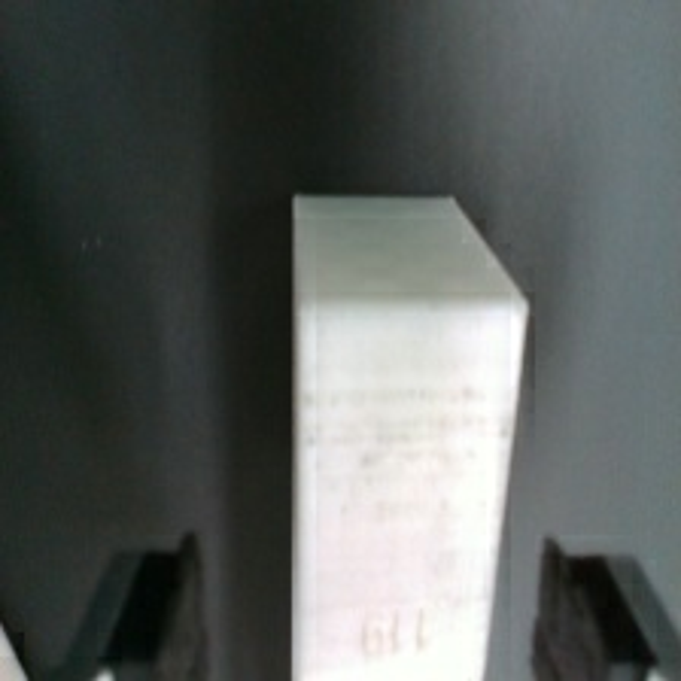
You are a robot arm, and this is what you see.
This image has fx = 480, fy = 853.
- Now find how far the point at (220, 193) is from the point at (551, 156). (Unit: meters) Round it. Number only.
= 0.07
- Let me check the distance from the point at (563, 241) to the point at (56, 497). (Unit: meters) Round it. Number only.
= 0.11
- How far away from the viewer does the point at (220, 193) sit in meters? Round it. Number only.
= 0.09
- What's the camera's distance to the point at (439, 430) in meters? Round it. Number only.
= 0.07
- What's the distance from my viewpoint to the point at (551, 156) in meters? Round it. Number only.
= 0.10
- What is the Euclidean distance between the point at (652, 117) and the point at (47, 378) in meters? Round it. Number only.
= 0.12
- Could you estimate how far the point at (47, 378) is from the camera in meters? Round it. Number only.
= 0.09
